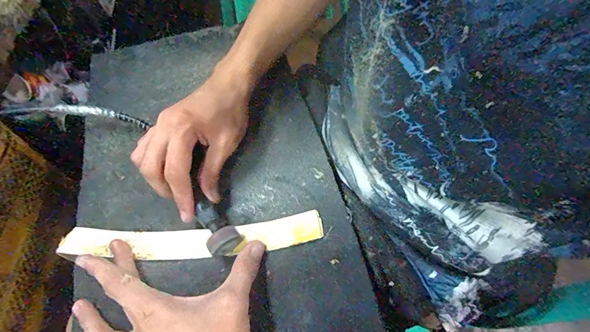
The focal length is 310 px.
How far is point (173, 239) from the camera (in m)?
0.311
